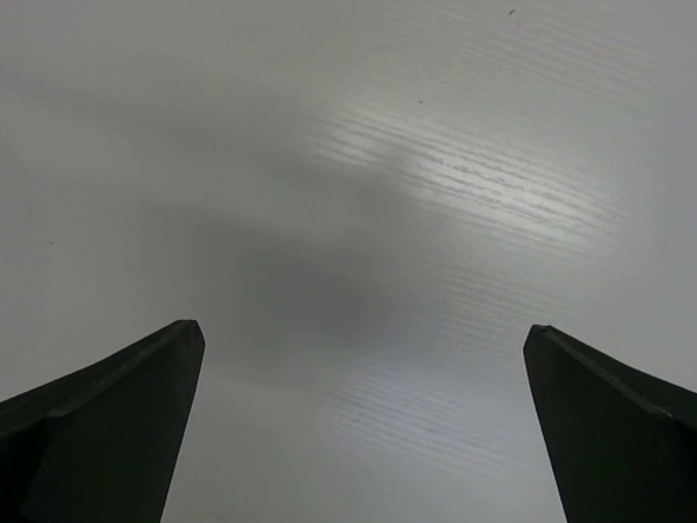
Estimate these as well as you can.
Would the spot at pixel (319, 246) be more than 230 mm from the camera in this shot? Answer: Yep
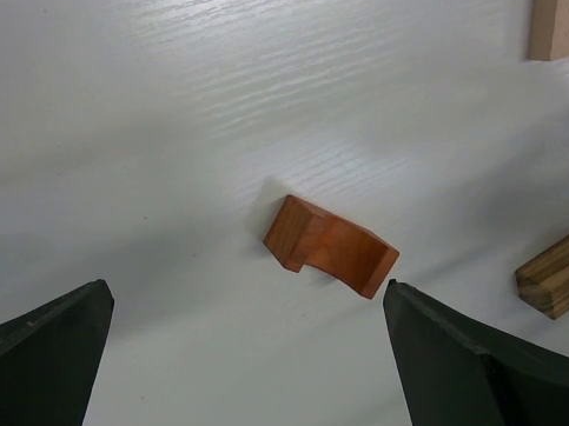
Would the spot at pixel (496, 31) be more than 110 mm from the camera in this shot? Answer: Yep
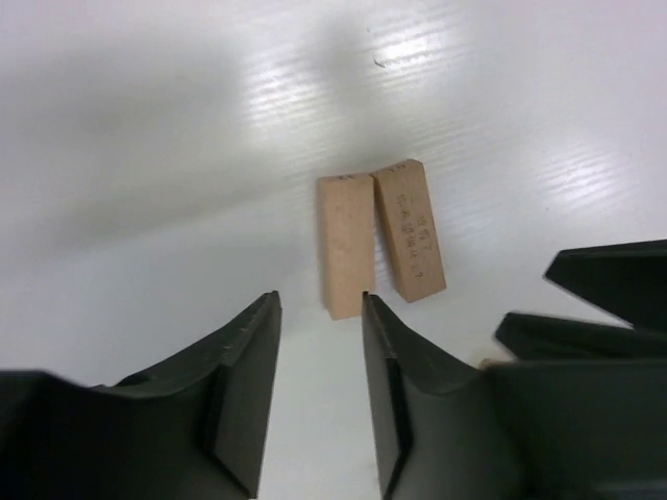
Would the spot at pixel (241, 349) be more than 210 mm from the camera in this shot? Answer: Nope
